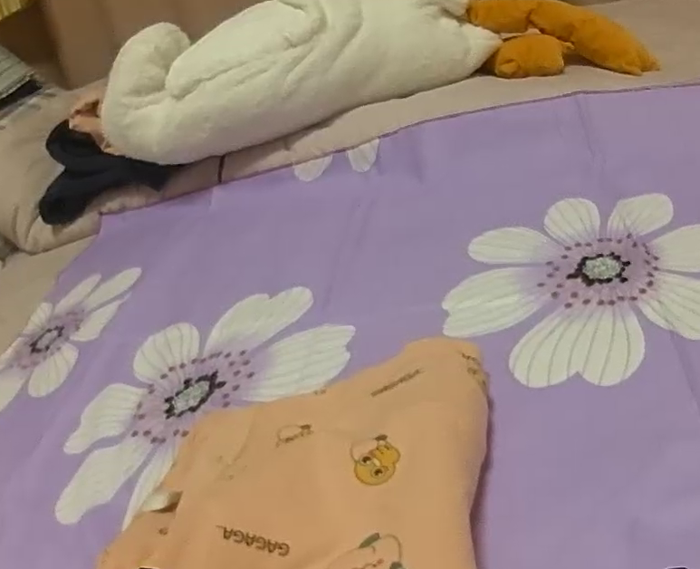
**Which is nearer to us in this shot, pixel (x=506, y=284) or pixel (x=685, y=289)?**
Looking at pixel (x=506, y=284) and pixel (x=685, y=289), the camera sits closer to pixel (x=685, y=289).

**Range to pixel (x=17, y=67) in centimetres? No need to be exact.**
Measured from the camera, pixel (x=17, y=67) is 133 cm away.

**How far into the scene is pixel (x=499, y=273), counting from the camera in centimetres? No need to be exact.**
The z-distance from the camera to pixel (x=499, y=273) is 45 cm.

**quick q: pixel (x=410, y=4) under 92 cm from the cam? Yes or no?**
yes

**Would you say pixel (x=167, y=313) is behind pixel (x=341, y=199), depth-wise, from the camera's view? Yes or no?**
no

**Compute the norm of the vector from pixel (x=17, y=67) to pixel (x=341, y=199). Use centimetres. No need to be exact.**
Between pixel (x=17, y=67) and pixel (x=341, y=199), the distance is 131 cm.

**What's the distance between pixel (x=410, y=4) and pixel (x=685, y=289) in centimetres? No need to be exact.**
Measured point to point, pixel (x=410, y=4) and pixel (x=685, y=289) are 55 cm apart.

